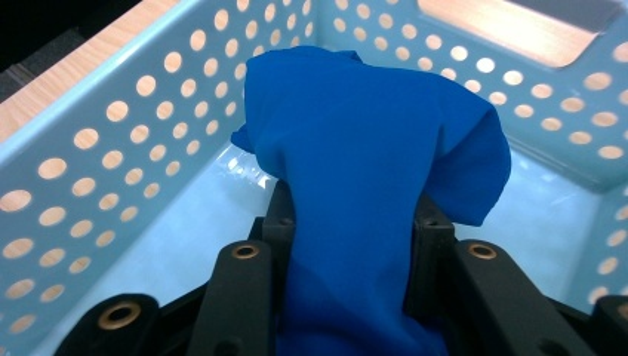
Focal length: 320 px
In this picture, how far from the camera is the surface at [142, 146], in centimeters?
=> 14.2cm from the camera.
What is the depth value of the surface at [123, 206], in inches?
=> 5.9in or so.
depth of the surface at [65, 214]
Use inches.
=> Approximately 5.0in.
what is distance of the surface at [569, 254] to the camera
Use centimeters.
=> Its depth is about 16.2cm.
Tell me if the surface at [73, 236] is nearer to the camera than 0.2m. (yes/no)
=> Yes.
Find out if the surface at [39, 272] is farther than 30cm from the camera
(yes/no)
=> No.
